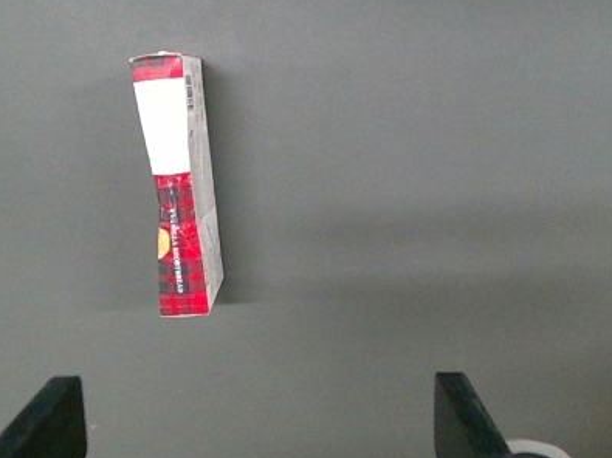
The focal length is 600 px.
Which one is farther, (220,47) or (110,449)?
(110,449)

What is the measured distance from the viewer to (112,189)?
53.5 centimetres

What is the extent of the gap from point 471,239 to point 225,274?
229 millimetres

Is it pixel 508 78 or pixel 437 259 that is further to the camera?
pixel 437 259

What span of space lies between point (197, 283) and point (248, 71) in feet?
0.604

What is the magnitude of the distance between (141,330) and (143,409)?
0.083m

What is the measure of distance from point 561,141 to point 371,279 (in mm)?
209

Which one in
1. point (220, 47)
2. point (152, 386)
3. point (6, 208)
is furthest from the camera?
point (152, 386)

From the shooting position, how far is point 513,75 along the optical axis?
509 millimetres

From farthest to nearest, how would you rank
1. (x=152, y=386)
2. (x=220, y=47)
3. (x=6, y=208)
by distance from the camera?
(x=152, y=386) → (x=6, y=208) → (x=220, y=47)

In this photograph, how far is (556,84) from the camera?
1.681 ft

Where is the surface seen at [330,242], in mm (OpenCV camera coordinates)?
(22, 11, 549)

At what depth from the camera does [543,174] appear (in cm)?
53.4

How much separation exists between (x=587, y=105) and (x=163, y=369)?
456 mm

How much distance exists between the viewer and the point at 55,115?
1.687 ft

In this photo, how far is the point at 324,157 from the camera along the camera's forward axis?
527mm

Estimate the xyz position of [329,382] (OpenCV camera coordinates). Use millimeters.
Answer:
(22, 147, 590)

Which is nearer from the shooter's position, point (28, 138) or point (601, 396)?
point (28, 138)

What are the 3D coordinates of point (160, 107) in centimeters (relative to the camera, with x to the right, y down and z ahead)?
(-10.6, -8.8, 42.9)

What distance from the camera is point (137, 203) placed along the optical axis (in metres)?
0.538

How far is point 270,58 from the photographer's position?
0.503 m

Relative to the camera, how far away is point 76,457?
13.9 centimetres

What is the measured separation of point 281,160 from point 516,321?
0.269 m
